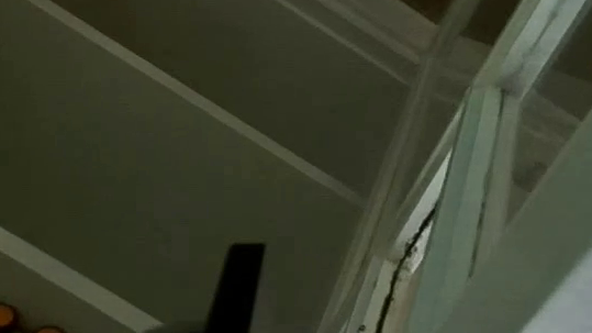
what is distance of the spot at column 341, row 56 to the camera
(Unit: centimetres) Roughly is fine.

111 cm

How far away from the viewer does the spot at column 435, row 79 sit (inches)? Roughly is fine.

42 in

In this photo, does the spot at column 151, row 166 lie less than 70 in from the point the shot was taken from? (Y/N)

Y

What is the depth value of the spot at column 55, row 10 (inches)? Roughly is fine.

34 in

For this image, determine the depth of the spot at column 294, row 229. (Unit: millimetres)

886 mm

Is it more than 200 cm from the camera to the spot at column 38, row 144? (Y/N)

N

